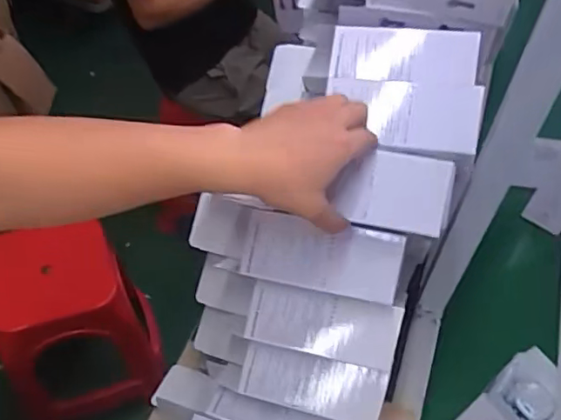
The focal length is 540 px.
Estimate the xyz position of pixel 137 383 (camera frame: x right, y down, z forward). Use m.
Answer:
(-0.381, 0.468, 1.390)

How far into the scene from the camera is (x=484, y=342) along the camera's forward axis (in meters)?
1.006

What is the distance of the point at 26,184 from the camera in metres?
0.400

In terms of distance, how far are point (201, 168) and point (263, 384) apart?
0.928 ft

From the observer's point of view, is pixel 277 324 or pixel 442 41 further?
pixel 442 41

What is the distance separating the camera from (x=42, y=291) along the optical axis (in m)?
1.215

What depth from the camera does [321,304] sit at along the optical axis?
0.564 meters

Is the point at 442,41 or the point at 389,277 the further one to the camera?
the point at 442,41

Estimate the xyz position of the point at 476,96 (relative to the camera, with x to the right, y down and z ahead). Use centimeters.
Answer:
(20.2, -11.0, 58.1)

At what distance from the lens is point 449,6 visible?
695 millimetres

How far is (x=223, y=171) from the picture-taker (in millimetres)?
446

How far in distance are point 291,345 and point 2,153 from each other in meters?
0.329

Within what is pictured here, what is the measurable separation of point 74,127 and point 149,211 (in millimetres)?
1510

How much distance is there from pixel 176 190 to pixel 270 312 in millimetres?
192

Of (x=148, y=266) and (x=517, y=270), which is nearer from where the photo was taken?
(x=517, y=270)

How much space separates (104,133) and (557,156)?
82.1 centimetres

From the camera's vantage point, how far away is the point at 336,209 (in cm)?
51.7

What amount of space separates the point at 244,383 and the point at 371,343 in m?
0.157

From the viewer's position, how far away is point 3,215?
40.6cm

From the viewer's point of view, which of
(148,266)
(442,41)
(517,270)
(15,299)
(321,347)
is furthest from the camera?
(148,266)

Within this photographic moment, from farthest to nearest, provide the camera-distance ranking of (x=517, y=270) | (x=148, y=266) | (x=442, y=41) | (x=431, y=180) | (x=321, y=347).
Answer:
(x=148, y=266)
(x=517, y=270)
(x=442, y=41)
(x=321, y=347)
(x=431, y=180)

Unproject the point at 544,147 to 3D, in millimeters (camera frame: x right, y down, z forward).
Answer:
(468, -102, 981)

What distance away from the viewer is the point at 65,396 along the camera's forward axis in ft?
4.409
